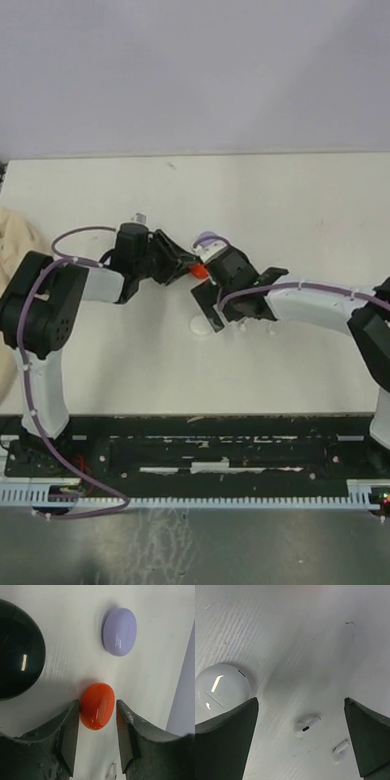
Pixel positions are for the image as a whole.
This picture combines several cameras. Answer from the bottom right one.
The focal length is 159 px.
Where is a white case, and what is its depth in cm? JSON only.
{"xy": [222, 688], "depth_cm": 15.7}
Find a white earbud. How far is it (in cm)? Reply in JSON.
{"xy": [306, 725], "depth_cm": 17.1}
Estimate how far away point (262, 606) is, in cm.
14.1
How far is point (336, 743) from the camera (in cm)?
19.4
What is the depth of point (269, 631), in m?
0.148
